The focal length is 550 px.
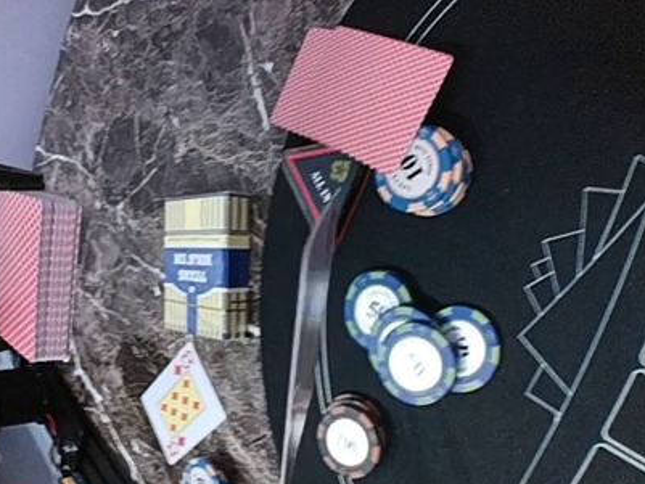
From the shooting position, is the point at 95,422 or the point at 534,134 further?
the point at 95,422

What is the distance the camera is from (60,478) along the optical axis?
1.701 feet

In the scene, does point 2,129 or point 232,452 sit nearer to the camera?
point 232,452

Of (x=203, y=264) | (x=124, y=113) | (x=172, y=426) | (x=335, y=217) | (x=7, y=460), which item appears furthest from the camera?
(x=7, y=460)

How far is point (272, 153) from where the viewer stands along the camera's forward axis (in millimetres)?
329

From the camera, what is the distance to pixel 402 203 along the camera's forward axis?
25.0 centimetres

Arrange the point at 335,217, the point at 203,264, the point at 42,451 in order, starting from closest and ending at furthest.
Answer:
the point at 335,217 → the point at 203,264 → the point at 42,451

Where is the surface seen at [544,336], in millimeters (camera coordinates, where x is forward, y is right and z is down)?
(222, 96, 39)

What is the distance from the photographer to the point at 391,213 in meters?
0.273

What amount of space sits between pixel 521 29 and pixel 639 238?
10.5 centimetres

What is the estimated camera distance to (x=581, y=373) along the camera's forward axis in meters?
0.210

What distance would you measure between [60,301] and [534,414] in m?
0.201

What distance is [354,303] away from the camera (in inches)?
10.91

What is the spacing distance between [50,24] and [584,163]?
59.9 cm

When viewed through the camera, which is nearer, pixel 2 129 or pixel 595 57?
pixel 595 57

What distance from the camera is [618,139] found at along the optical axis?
203 mm

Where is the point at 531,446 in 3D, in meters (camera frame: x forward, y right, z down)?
(0.221, 0.094, 0.089)

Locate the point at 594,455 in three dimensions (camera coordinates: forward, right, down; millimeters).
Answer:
(203, 117, 88)

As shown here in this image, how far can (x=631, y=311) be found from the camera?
198 mm

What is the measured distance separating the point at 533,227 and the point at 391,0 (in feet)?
0.459

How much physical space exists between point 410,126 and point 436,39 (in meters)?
0.051

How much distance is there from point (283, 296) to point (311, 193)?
63 mm

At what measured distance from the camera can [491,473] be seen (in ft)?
0.762
